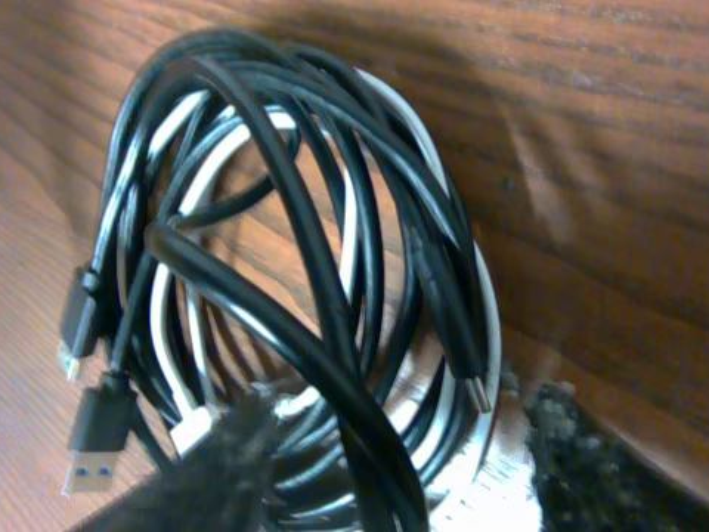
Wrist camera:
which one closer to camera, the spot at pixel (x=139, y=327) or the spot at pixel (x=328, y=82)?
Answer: The spot at pixel (x=328, y=82).
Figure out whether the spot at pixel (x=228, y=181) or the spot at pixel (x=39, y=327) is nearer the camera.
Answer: The spot at pixel (x=228, y=181).
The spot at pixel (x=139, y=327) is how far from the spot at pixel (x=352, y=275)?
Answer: 7.3 centimeters.
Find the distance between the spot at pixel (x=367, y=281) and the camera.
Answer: 10.9 centimeters.
